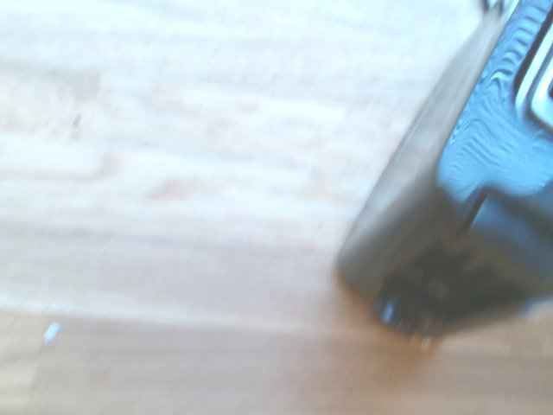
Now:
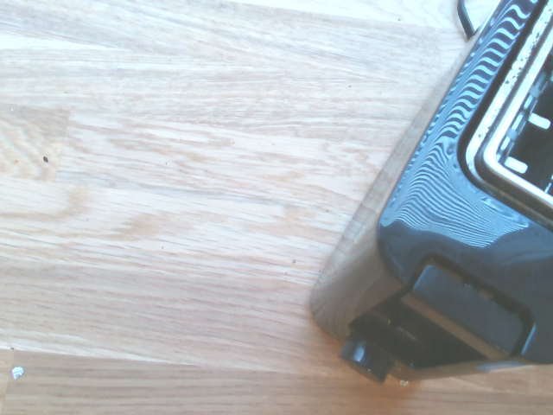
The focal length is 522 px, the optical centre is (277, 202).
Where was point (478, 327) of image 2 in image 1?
[532, 261]
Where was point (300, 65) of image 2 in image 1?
[325, 35]
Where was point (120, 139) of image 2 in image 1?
[149, 105]
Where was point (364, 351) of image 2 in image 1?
[394, 307]
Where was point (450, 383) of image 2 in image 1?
[474, 344]
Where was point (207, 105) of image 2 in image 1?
[234, 72]
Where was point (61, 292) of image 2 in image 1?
[94, 252]
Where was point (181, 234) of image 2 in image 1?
[211, 198]
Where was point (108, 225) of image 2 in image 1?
[139, 188]
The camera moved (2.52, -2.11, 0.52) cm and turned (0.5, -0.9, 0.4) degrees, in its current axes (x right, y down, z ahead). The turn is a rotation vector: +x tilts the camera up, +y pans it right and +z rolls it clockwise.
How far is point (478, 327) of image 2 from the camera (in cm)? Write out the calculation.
Same point in image 1: (532, 261)
Lens distortion: small
Corrected for the turn = (532, 261) rotated by (-0.5, 0.9, -0.4) degrees = (543, 264)
Shift in x = 543 - 478 = 65 px
Pixels from centre = 543 - 277 = 266 px
Depth = (focal length · move right - pixels from centre · move ahead) / shift = (522 · 2.52 - 266 · 0.52) / 65 = (1315.44 - 138.32) / 65 = 1177.12 / 65 = 18.1 cm
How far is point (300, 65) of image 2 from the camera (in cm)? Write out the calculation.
Same point in image 1: (325, 35)
Lens distortion: small
Corrected for the turn = (325, 35) rotated by (-0.5, 0.9, -0.4) degrees = (332, 39)
Shift in x = 332 - 300 = 32 px
Pixels from centre = 332 - 277 = 55 px
Depth = (focal length · move right - pixels from centre · move ahead) / shift = (522 · 2.52 - 55 · 0.52) / 32 = (1315.44 - 28.6) / 32 = 1286.84 / 32 = 40.2 cm
